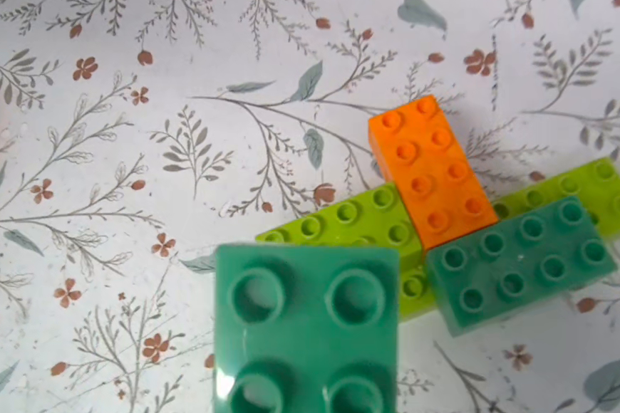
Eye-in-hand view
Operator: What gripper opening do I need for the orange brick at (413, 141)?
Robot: 3.2 cm
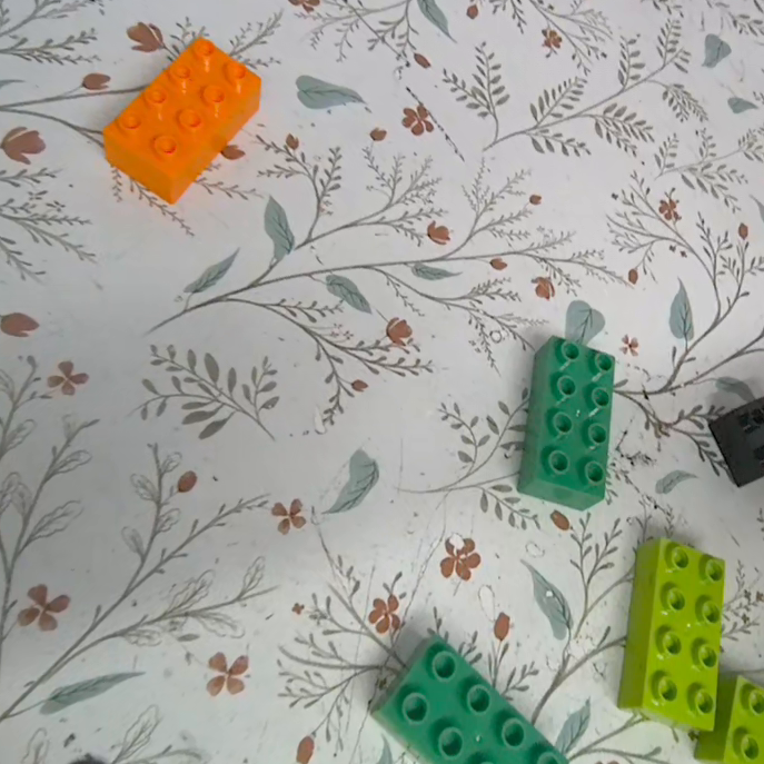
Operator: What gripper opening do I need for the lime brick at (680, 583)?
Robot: 3.7 cm
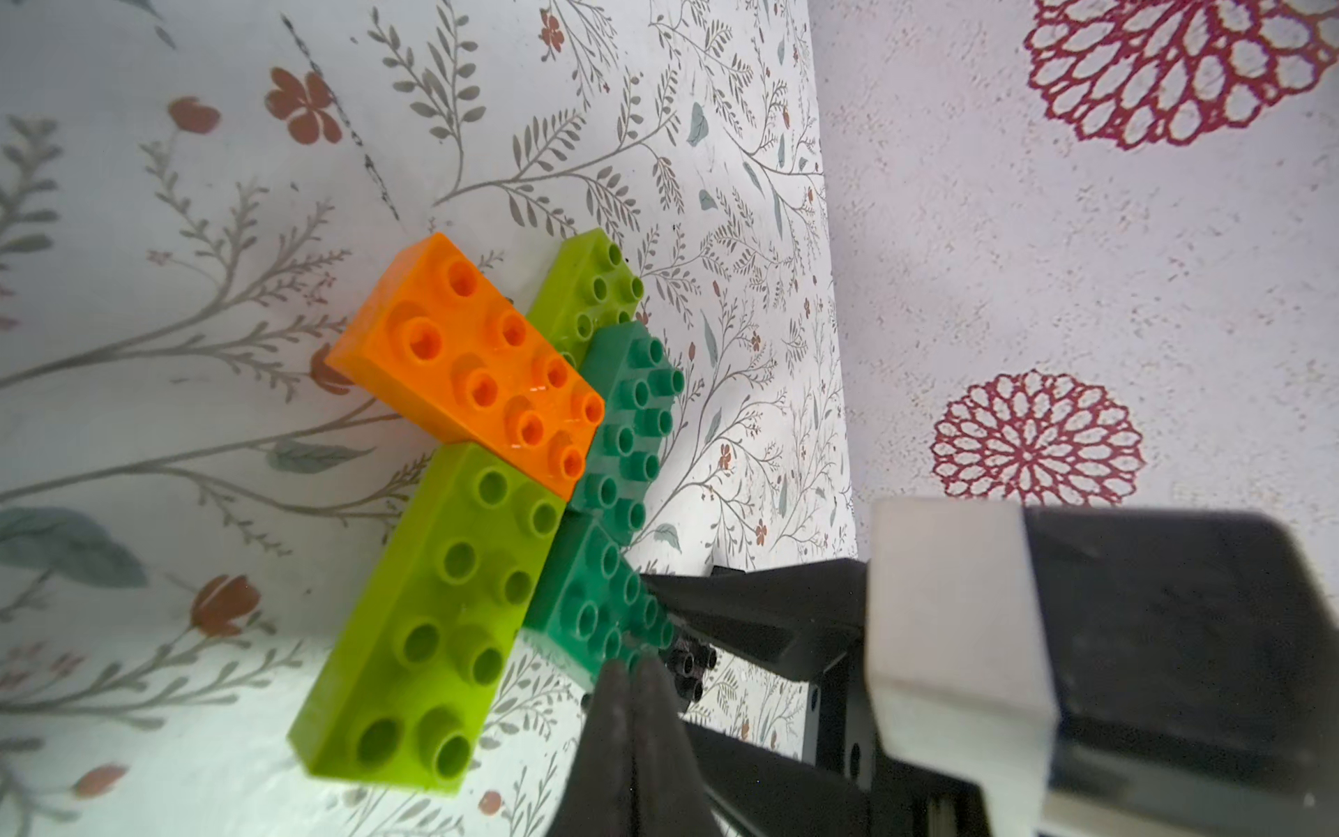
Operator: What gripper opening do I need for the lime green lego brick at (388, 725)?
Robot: 3.4 cm
